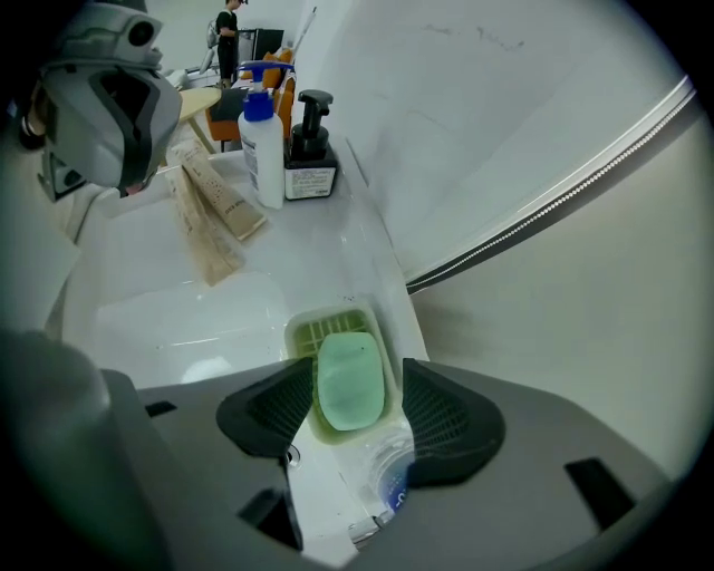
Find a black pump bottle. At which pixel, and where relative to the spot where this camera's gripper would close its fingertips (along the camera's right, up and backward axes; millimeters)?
(309, 156), offset (-52, 206, -66)

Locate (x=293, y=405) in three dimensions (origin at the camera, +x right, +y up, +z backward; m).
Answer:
(-0.033, -0.064, -0.073)

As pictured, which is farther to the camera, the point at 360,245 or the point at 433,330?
the point at 433,330

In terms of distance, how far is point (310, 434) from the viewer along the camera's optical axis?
0.503 ft

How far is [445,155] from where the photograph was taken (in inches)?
3.95

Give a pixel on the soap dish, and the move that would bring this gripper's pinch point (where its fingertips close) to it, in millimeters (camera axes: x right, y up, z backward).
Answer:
(324, 331), offset (-25, 6, -47)

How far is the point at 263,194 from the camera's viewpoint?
0.186m

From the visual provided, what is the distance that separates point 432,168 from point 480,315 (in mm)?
305

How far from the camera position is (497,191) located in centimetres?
10.2

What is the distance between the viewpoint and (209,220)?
0.159m

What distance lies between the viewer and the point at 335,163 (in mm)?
187

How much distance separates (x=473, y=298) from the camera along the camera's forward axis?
12.08 inches

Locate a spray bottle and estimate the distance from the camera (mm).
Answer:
(262,149), 128 mm

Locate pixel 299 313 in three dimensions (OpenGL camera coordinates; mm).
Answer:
(-68, -36, -187)

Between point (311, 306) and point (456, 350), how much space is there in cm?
36.8

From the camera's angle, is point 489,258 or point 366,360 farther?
point 489,258

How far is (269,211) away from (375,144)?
0.163m

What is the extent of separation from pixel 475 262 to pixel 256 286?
36.6 centimetres

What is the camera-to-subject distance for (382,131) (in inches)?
6.04

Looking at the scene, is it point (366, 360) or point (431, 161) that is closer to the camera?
point (431, 161)
